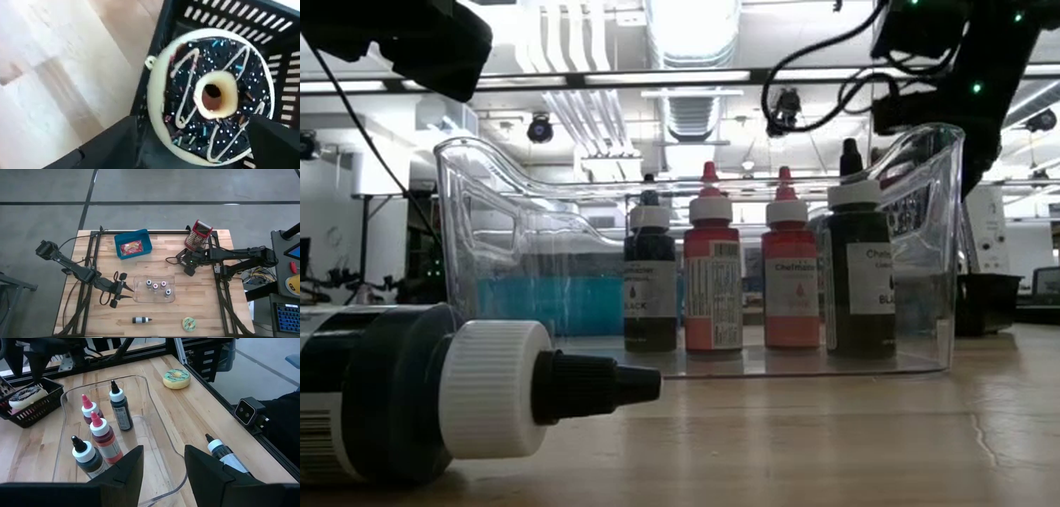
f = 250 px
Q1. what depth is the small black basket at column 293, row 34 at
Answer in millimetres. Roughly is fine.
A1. approximately 181 mm

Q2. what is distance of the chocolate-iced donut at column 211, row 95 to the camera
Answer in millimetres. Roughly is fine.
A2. approximately 154 mm

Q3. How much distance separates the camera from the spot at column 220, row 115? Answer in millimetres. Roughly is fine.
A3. approximately 145 mm

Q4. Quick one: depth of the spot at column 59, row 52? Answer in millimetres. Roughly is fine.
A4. approximately 202 mm

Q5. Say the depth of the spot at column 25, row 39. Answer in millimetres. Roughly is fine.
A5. approximately 201 mm

